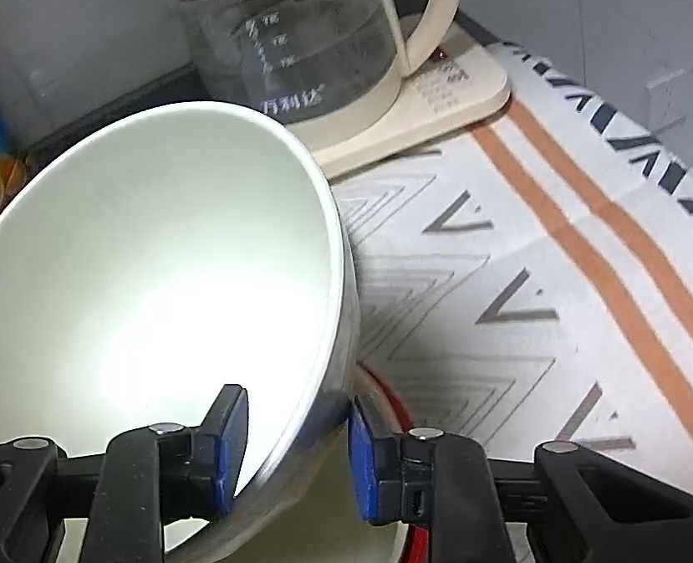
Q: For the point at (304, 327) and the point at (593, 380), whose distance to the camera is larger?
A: point at (593, 380)
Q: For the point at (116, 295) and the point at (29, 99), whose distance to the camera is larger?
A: point at (29, 99)
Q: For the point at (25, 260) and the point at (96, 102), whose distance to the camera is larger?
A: point at (96, 102)
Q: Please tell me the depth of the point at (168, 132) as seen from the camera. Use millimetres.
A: 185
